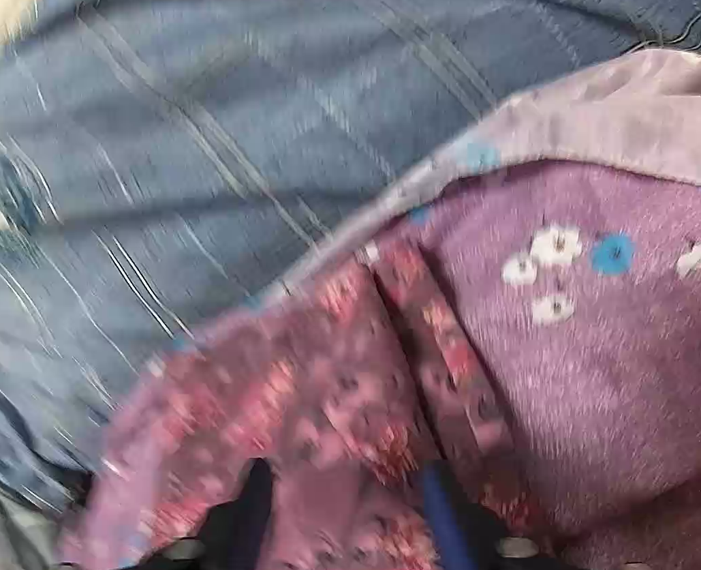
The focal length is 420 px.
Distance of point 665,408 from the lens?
4.5 in, roughly.

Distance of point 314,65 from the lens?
10.5 in, roughly.

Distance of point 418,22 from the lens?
9.6 in, roughly.

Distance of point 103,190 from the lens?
12.8 in, roughly.

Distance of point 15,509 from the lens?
17.9 in, roughly.

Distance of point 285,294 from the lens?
13.0 in, roughly.

